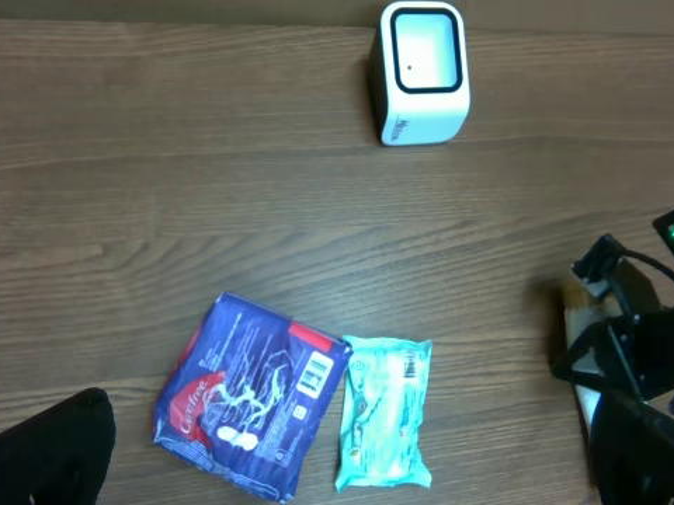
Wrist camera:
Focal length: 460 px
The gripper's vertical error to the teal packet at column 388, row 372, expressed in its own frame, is 19.8 cm down.
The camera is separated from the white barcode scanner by 44.9 cm.
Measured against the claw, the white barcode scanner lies right.
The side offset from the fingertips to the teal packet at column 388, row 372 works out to 3.8 cm to the right.
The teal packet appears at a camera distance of 40.1 cm.
